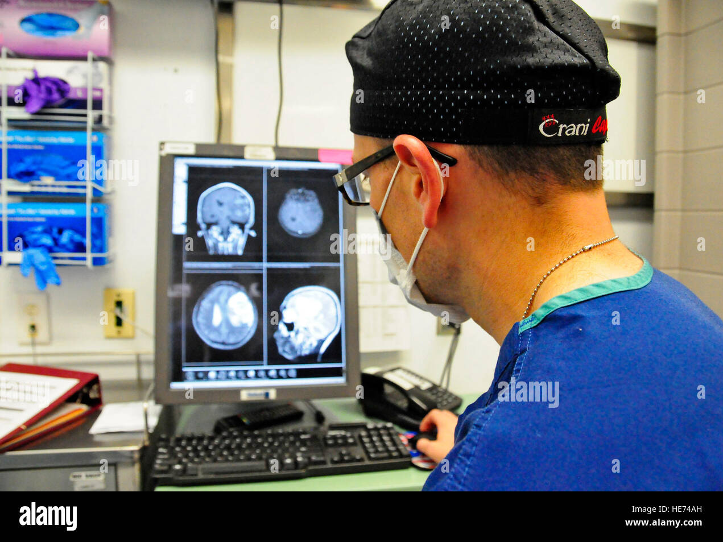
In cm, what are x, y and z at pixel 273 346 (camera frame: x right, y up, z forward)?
(-22, -19, 133)

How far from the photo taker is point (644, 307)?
596 millimetres

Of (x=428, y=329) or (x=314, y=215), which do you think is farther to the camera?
(x=428, y=329)

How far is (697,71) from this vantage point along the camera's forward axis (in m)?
1.66

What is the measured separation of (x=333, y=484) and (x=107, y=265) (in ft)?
3.09

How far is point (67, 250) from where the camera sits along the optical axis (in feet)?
4.70

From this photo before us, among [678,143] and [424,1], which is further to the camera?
[678,143]

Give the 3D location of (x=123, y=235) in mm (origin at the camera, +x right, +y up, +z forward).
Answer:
(-689, 104, 1533)

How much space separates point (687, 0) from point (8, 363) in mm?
2269

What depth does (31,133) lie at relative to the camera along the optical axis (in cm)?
143

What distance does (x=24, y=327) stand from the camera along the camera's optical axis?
150 cm

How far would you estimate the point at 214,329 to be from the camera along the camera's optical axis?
4.29 ft

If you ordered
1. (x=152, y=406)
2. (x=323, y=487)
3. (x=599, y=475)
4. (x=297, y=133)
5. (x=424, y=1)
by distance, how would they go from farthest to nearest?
(x=297, y=133) > (x=152, y=406) > (x=323, y=487) > (x=424, y=1) > (x=599, y=475)

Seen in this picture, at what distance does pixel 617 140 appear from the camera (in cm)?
180

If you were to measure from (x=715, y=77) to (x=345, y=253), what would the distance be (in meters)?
1.25

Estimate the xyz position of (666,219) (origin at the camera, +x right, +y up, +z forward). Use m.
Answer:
(1.00, 0.17, 1.74)

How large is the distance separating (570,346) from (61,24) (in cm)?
152

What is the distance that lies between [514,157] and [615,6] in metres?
1.40

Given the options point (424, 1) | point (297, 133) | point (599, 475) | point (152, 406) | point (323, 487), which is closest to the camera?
point (599, 475)

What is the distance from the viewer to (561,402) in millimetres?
523

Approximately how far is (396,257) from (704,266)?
1.23 metres

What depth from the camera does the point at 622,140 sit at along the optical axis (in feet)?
5.92

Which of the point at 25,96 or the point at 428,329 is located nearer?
the point at 25,96
